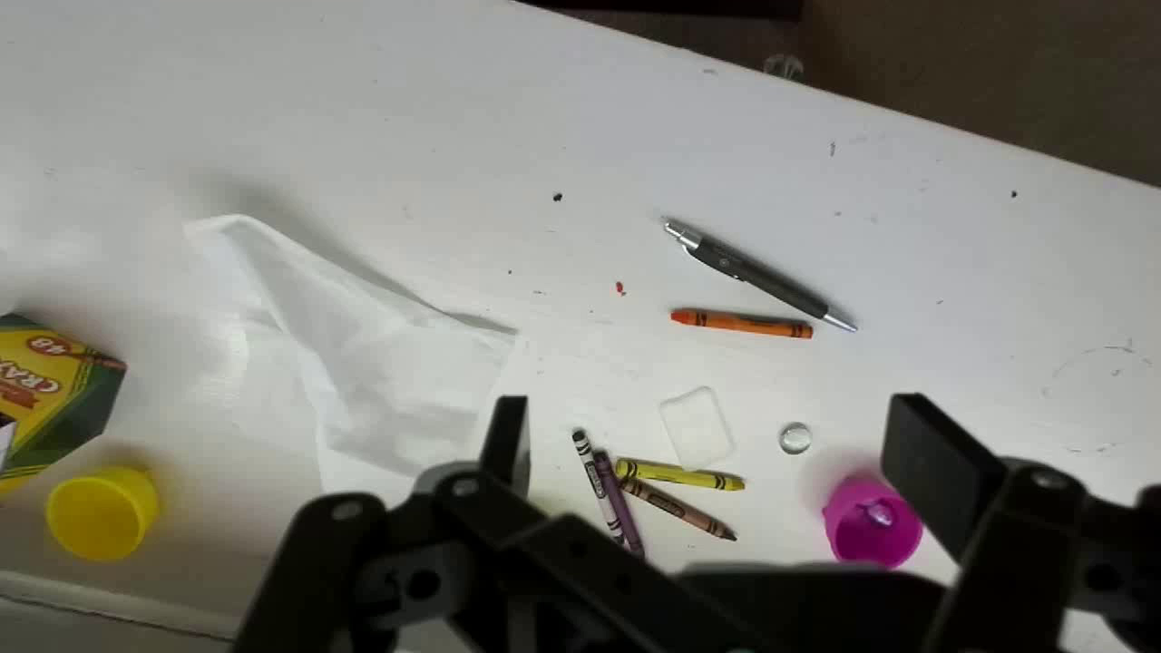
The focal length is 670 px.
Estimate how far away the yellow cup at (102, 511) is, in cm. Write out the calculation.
Actual span ≈ 6.4 cm
Edge pixels: (92, 473), (116, 559)
Span in pixels = √((116 − 92)² + (559 − 473)²) = 89 px
Distance from the camera = focal length × actual span / span in pixels = 670 × 6.4 / 89 = 48.2 cm
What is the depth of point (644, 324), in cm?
44.2
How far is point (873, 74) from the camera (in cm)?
110.7
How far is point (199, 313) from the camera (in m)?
0.44
